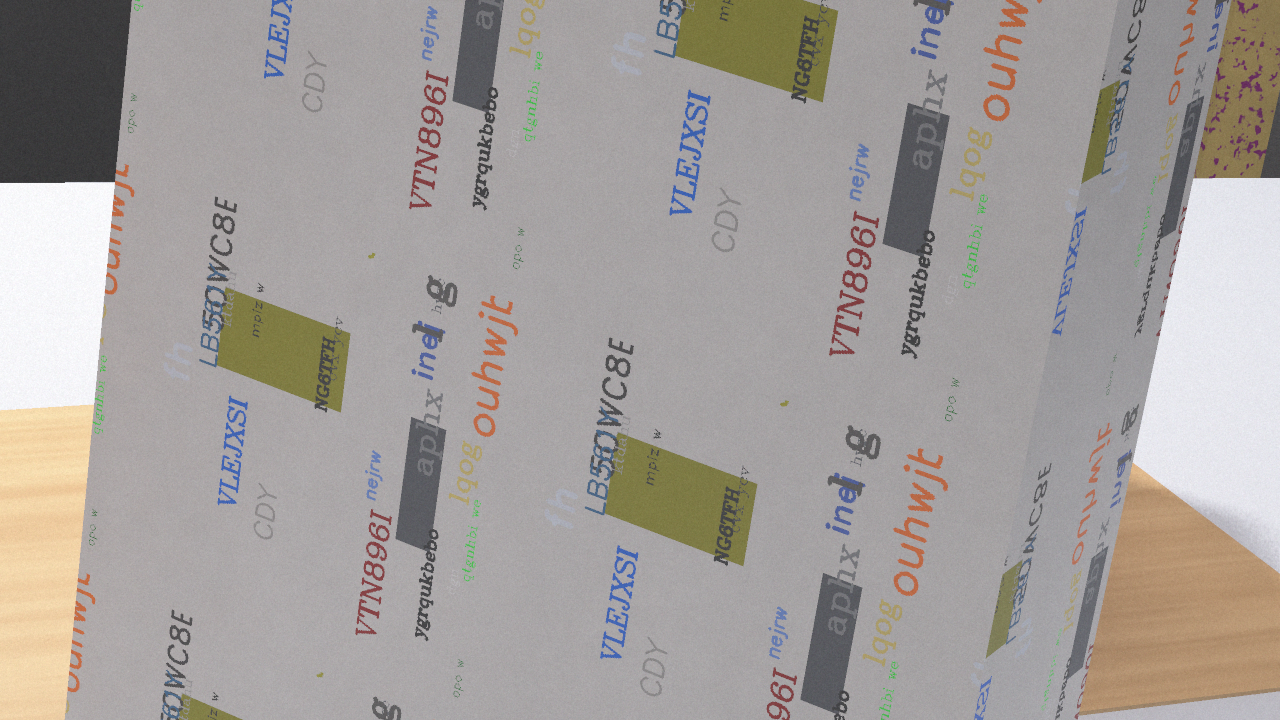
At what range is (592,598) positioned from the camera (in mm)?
642

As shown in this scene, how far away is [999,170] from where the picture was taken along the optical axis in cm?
57.8

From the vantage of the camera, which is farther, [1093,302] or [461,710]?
[461,710]

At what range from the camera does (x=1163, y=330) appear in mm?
1123

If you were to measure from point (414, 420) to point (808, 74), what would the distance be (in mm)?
108

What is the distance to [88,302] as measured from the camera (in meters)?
1.020

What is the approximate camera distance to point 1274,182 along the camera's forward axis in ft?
4.191

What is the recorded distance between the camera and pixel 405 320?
0.646 meters

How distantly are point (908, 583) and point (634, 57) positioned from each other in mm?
100

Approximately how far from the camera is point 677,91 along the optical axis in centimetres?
60.5

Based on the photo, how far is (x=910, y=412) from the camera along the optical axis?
598 mm

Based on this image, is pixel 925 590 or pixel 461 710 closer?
pixel 925 590

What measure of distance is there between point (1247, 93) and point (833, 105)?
6.987 feet

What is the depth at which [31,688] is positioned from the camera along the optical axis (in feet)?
2.644

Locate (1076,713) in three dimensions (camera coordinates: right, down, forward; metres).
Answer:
(0.080, 0.065, 0.658)

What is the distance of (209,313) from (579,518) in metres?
0.084

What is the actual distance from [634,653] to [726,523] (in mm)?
33

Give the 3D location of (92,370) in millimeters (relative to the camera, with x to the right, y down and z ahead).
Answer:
(-148, 3, 976)

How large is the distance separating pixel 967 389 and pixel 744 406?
0.140 ft

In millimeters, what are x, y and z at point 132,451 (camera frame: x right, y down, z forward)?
(-97, 17, 688)
